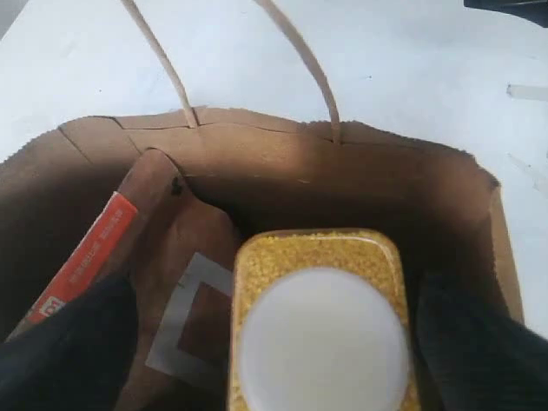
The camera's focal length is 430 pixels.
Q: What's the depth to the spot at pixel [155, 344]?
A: Roughly 22.8 centimeters.
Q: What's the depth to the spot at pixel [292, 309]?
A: Roughly 10.3 centimeters.
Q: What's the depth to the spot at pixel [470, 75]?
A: Roughly 51.0 centimeters.
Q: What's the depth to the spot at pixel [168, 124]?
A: Roughly 20.5 centimeters.
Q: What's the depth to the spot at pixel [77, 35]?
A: Roughly 62.4 centimeters.
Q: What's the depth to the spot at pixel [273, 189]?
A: Roughly 23.5 centimeters.
